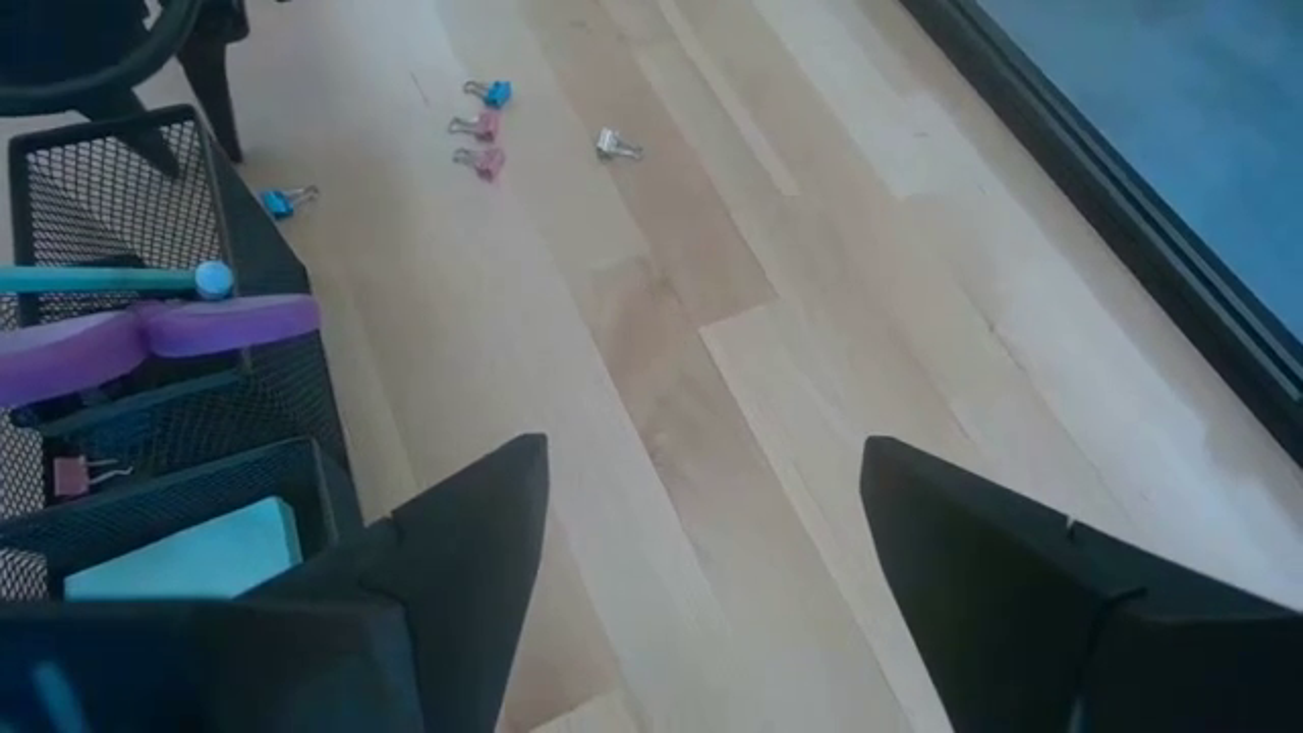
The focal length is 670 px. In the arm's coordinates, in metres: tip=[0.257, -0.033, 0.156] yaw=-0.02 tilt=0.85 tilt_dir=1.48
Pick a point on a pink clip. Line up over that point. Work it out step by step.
Pink clip: at (72, 473)
Where the gripper would land: (649, 616)
Offset right in the image ≈ -0.220 m
Offset up in the image ≈ 0.044 m
Image right, in the arm's axes = (cos(yaw), sin(yaw)) = (cos(-0.02), sin(-0.02)) = (1.000, -0.020)
Image up, in the arm's axes = (-sin(yaw), cos(yaw)) = (0.020, 1.000)
Move = offset right × image right + offset up × image up = -0.220 × (1.000, -0.020) + 0.044 × (0.020, 1.000) = (-0.219, 0.048) m
Target = tip + move = (0.257, -0.033) + (-0.219, 0.048) = (0.038, 0.015) m
Distance to move = √((-0.219)² + 0.048²) = 0.224 m
Already lined up (within 0.02 m)? 0.224 ≥ 0.02, so no
